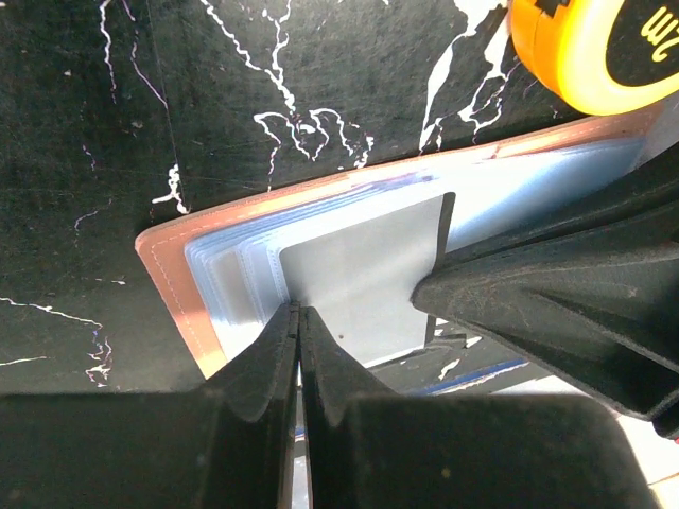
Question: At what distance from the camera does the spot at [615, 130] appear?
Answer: 5.8 inches

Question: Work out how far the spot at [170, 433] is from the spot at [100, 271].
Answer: 4.0 inches

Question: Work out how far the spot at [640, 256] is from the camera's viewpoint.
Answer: 4.9 inches

